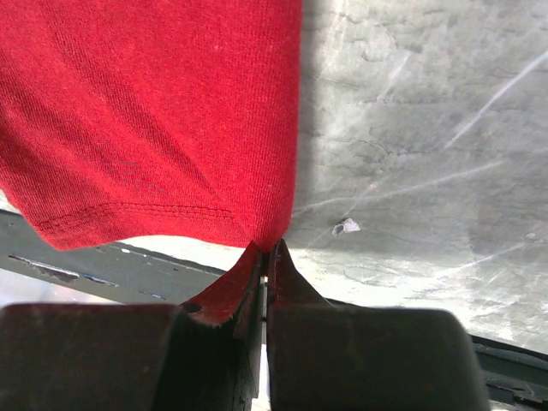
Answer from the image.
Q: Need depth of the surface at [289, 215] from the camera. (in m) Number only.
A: 0.125
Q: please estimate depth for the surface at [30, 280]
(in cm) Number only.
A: 32.7
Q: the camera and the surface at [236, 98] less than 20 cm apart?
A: yes
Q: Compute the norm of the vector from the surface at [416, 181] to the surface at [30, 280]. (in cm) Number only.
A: 37.4
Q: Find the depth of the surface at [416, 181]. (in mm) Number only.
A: 102
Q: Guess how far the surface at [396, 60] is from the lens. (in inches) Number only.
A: 2.9
